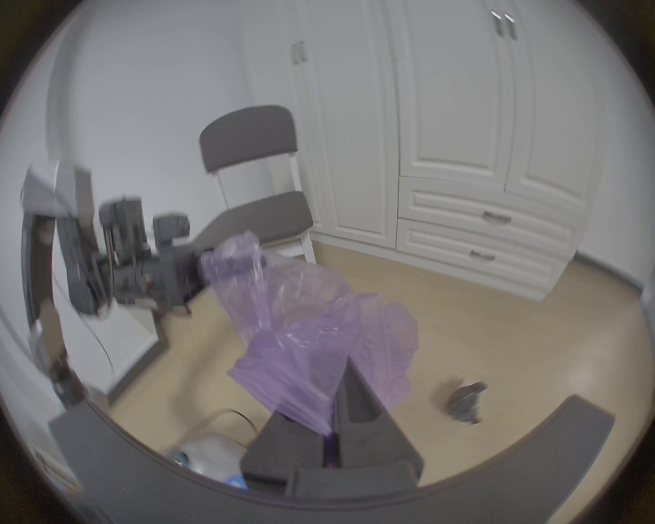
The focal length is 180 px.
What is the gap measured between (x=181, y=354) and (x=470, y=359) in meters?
1.191

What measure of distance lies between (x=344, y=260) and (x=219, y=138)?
32.74 inches

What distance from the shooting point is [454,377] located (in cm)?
42.3

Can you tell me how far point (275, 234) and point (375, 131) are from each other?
0.561 m

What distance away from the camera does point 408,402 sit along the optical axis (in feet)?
1.335

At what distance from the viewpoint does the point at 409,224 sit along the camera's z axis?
73.9 centimetres

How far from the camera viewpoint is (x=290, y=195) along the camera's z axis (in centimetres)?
63.3

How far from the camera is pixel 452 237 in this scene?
2.114 feet

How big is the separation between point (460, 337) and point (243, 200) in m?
1.439

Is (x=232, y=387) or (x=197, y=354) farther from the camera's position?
(x=197, y=354)

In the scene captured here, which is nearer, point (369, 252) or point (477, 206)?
point (477, 206)

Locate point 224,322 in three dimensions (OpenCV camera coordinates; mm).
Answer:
(-497, 292, 756)

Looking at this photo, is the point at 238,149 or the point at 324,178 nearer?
the point at 238,149

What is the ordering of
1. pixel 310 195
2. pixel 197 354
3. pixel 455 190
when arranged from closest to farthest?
pixel 455 190, pixel 197 354, pixel 310 195

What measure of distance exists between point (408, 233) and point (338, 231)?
398mm

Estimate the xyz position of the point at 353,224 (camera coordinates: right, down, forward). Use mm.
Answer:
(138, -198, 922)

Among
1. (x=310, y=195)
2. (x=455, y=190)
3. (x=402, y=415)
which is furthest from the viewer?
(x=310, y=195)

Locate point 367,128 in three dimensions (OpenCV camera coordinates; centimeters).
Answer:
(15.5, -52.6, 58.3)

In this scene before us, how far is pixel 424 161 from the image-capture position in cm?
54.6

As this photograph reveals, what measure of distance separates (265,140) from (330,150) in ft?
0.990

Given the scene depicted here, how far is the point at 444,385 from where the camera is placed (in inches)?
16.35

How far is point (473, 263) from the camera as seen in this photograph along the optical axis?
25.35 inches

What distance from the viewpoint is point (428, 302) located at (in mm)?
678
